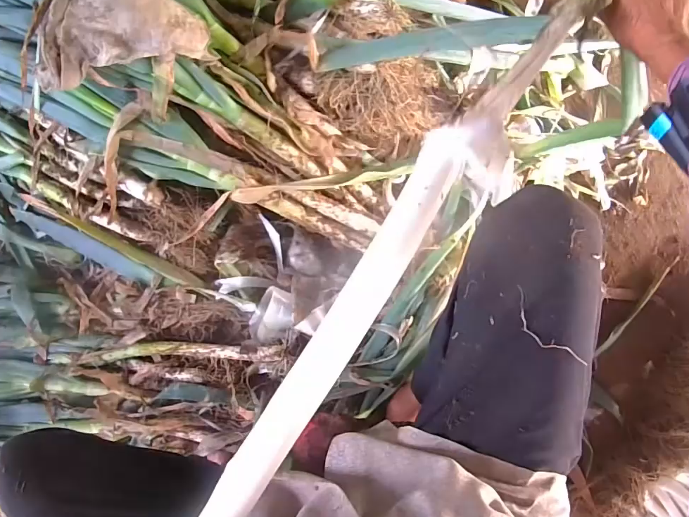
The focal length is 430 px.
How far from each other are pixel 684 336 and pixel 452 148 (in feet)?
2.649

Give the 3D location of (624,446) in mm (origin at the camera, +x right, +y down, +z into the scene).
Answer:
(540, 354, 651)

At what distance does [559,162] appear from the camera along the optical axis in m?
0.617

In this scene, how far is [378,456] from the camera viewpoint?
1.227ft

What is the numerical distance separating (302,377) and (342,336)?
0.031 m

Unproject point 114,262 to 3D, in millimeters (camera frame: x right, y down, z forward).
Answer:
(-390, -1, 663)

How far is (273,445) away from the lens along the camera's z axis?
0.217 m

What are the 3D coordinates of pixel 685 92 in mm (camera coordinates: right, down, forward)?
(256, -135, 238)

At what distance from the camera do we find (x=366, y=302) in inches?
9.12

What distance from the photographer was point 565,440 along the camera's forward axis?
351 millimetres

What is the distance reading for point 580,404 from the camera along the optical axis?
355mm

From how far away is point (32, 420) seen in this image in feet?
1.906

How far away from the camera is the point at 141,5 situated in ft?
1.261

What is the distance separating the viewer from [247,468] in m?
0.215

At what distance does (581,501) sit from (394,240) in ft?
2.519

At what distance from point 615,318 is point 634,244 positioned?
16.7 centimetres
